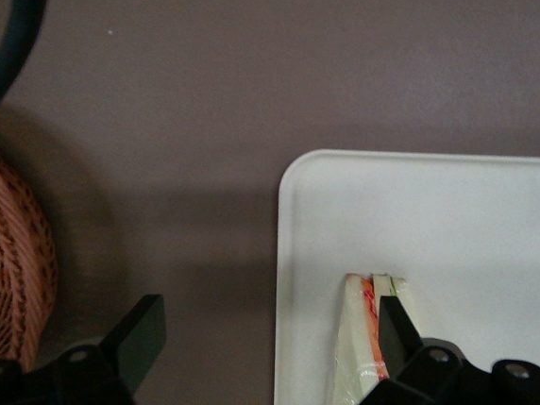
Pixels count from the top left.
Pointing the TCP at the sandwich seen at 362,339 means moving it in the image down.
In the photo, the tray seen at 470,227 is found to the right of the gripper.
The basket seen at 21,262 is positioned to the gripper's left.
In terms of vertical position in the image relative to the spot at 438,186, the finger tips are further down.
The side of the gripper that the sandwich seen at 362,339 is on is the right.
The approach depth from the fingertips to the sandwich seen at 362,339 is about 3.1 inches.
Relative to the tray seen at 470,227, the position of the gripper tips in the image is lower.
